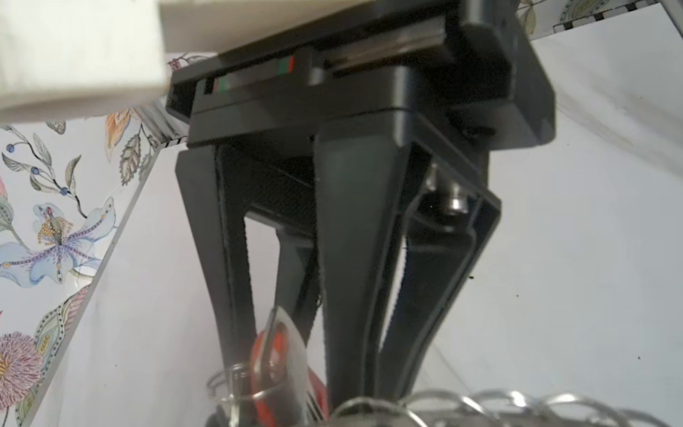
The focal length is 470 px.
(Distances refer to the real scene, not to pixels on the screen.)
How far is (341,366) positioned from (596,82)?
51.6 centimetres

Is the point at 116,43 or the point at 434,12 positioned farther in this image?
the point at 434,12

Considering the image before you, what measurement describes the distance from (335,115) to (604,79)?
1.677 ft

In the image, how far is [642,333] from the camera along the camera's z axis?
384 mm

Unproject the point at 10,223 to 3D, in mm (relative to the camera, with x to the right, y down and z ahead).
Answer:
(-464, 16, 575)

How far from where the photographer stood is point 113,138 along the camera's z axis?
2.519ft

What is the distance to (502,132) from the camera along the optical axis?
13.7 centimetres

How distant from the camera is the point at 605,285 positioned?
0.410m

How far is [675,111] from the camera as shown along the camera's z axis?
0.486 m

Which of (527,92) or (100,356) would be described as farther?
(100,356)

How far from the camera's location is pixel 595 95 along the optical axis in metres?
0.527

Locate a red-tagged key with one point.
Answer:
(276, 355)

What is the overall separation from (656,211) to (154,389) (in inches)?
18.97

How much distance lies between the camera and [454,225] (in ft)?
0.463

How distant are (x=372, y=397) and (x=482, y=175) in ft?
0.218

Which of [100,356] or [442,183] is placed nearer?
[442,183]

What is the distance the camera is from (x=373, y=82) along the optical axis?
0.106m

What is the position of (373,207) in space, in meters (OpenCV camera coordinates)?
(0.006, -0.002, 0.106)
